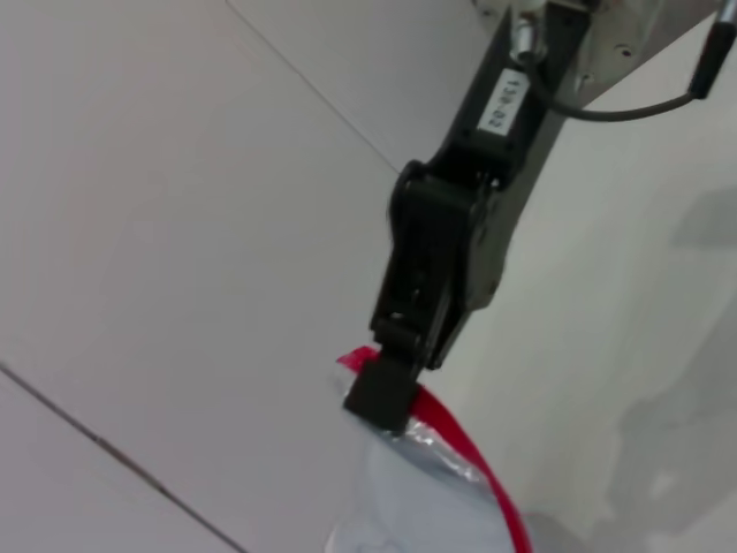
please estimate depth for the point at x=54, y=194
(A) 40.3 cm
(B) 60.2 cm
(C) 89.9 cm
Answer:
A
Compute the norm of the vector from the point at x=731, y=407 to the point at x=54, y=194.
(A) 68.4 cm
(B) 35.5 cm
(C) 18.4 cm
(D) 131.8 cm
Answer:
B
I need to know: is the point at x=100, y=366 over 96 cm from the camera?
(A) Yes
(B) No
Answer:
B
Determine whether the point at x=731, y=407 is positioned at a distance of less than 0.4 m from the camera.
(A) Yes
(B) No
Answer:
A
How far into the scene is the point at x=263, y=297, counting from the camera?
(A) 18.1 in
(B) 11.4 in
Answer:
A
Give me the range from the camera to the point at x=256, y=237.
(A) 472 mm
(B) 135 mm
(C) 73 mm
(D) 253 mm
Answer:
A
